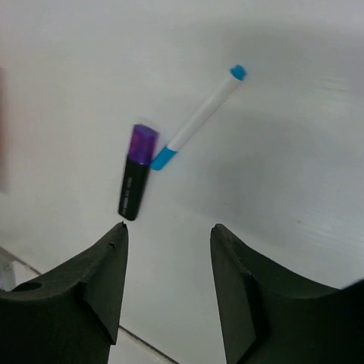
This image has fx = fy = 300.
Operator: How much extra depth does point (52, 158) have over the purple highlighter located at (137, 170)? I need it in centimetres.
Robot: Point (52, 158) sits 8.2 centimetres further back.
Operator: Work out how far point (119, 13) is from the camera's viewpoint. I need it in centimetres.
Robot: Around 27.1 centimetres.
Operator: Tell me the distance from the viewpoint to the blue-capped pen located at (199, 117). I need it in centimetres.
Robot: 25.8 centimetres.
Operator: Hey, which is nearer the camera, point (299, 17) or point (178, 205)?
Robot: Closer: point (299, 17)
